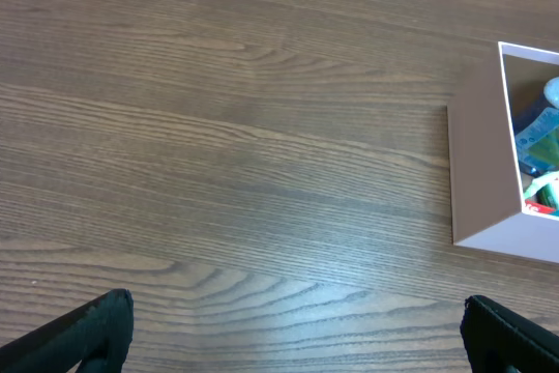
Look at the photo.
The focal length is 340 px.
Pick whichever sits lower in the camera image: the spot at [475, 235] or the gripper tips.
the gripper tips

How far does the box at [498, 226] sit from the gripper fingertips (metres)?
0.259m

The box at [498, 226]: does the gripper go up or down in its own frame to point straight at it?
down

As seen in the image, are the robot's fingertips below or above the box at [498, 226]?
below

